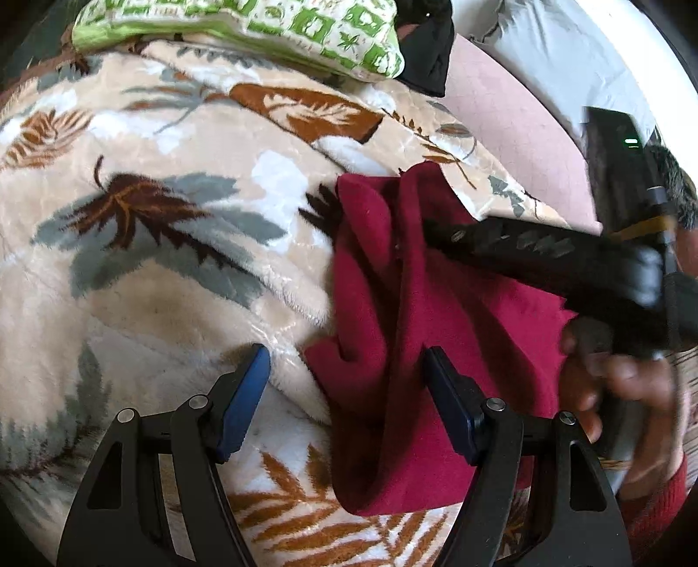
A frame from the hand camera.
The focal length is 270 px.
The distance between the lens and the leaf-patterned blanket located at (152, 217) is 0.115 m.
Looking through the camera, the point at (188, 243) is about 0.123 m away.
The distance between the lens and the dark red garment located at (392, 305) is 0.138 m.
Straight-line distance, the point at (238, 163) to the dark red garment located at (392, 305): 0.143 m.
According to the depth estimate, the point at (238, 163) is 0.167 m from the camera.
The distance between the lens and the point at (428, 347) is 0.124 m.
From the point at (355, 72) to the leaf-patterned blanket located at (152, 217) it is 0.286 m.
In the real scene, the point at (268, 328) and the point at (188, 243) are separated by 0.063 m, point to point.
